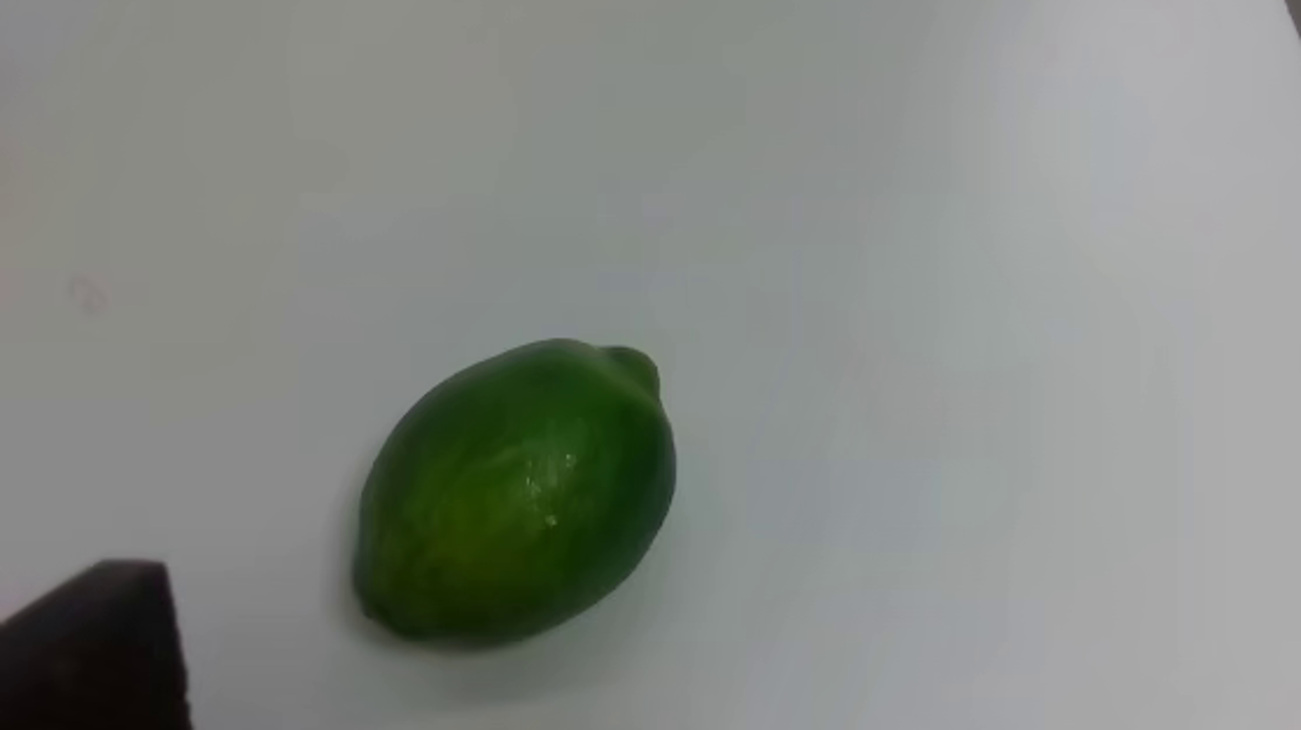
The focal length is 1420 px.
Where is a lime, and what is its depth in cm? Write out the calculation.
Location: (516, 488)
Opposite edges: (367, 476), (668, 511)
Size in pixels = sqrt((668 - 367)^2 + (511 - 476)^2) = 303 px
Actual size ≈ 7.6 cm
Distance = focal length * actual size / size in pixels = 1420 * 7.6 / 303 = 35.6 cm
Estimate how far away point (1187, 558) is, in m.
0.393
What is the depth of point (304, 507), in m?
0.399
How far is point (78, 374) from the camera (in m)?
0.421
